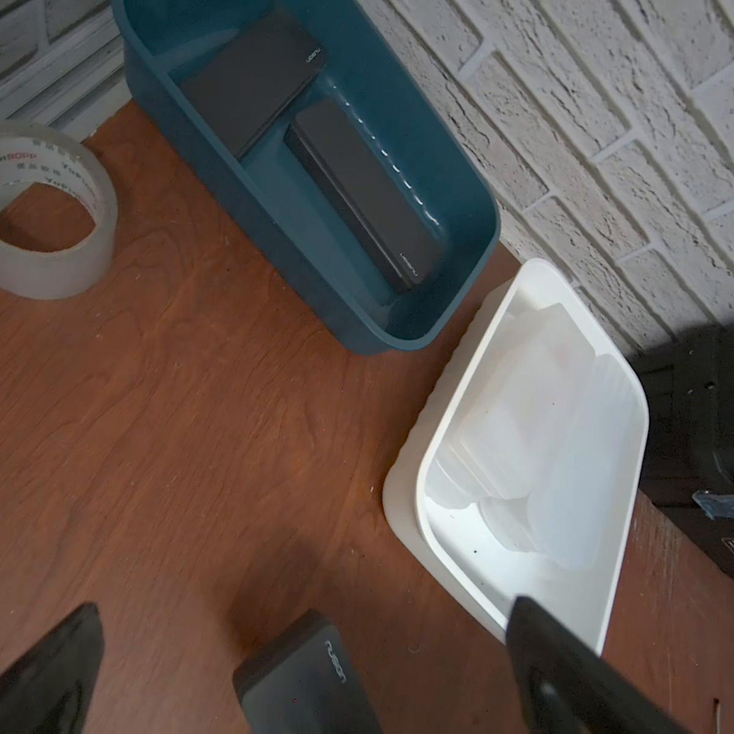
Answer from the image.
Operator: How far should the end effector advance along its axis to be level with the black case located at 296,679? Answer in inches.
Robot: Roughly 3.4 inches ahead of the tips.
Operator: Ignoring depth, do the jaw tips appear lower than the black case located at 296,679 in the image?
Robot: No.
